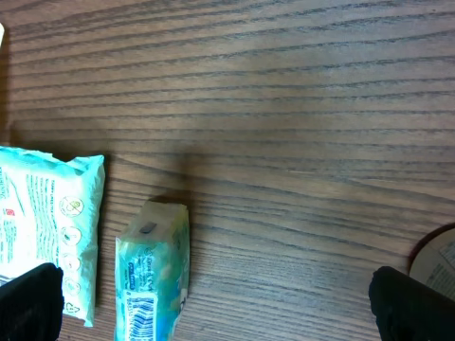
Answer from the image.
If the frame were rotated by one half-turn, where would the barcode at (139, 299) sit relative to the teal packet at (41, 190), right or left?

Left.

If we keep only the pixel columns to the left of the barcode at (139, 299)'s center, is the teal packet at (41, 190)'s center kept?

Yes.

